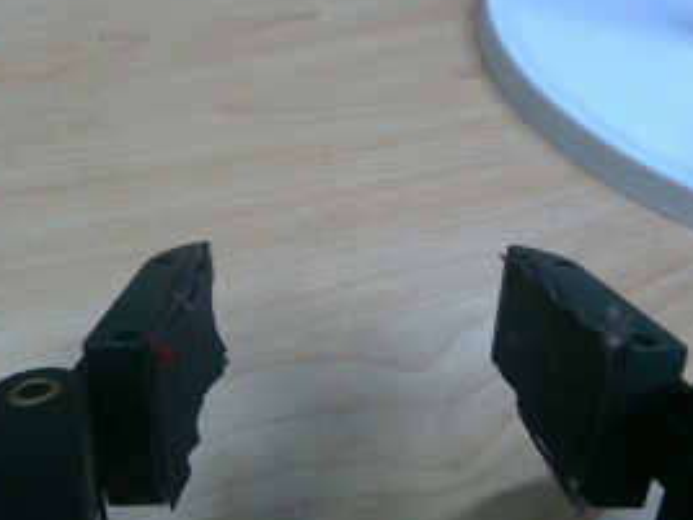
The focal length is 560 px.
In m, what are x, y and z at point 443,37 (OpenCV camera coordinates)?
(0.040, -0.093, 0.238)

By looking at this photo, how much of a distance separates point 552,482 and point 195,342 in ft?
0.303

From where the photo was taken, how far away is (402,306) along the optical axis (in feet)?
0.503

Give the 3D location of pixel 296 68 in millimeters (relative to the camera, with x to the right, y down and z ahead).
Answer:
(-19, -73, 213)

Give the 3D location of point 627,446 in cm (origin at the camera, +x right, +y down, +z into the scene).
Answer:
(3.6, 2.4, 7.5)

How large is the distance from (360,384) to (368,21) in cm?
16.6

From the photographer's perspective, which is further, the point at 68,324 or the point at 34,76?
the point at 34,76

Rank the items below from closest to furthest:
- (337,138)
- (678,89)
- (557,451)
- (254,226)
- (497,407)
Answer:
(557,451) → (497,407) → (254,226) → (337,138) → (678,89)

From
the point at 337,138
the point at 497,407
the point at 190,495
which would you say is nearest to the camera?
the point at 190,495

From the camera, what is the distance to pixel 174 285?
8.1cm

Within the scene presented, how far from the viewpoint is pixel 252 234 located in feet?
0.531

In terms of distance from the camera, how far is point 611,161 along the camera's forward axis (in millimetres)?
190

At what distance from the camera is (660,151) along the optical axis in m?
0.190

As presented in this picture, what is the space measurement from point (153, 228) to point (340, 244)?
0.054m

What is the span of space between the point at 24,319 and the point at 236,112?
0.321 ft

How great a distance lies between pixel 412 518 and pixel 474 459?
0.068ft

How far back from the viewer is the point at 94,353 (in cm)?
6.6

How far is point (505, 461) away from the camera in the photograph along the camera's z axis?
0.131 m

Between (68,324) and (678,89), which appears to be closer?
(68,324)

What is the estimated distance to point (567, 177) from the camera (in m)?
0.194

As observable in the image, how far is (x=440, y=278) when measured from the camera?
161 mm

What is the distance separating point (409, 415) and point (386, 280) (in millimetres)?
39

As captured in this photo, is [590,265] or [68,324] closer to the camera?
[68,324]
